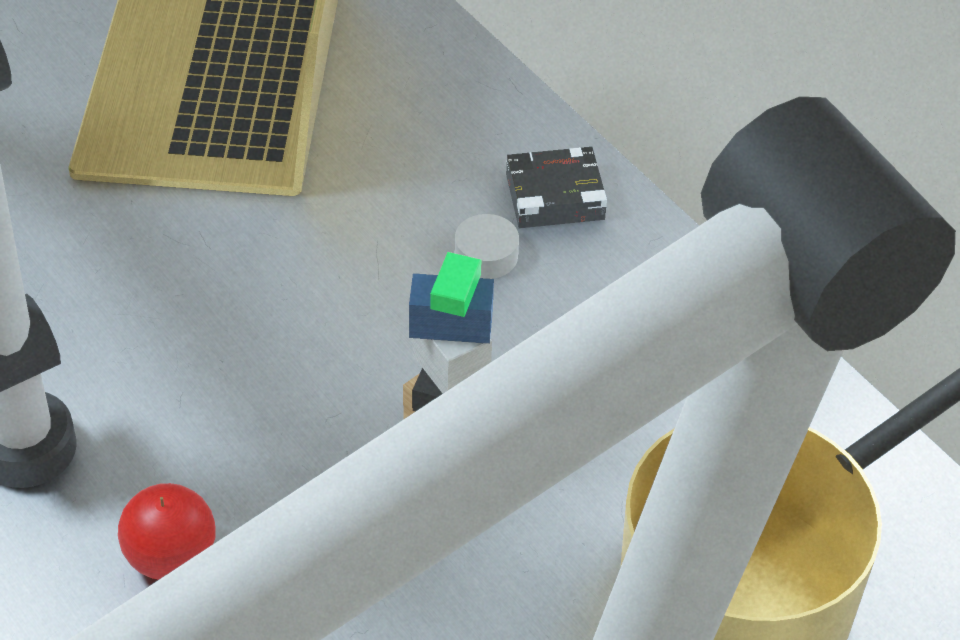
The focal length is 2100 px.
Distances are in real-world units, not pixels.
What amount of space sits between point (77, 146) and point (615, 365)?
1.082 m

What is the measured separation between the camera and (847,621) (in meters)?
1.648

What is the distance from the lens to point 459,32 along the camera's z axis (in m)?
2.171

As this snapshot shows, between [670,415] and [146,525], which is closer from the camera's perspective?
[146,525]

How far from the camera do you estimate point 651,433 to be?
183.7cm

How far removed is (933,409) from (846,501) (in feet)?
0.336

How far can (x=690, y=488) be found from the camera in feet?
4.018

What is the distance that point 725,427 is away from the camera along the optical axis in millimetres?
1185

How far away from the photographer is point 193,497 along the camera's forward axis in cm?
170.2

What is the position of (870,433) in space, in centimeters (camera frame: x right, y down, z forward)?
(31.5, 9.1, 169.3)

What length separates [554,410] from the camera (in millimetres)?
1069

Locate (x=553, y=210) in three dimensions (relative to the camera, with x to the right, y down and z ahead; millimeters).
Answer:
(69, -103, 1980)

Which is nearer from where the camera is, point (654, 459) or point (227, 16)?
point (654, 459)

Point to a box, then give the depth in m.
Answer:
(556,187), 1.989 m

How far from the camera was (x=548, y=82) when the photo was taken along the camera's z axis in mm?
3298

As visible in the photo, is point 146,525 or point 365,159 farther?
point 365,159

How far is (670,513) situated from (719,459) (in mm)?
63

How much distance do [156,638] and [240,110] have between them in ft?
3.556

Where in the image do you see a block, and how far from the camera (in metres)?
(447, 322), 1.703 metres
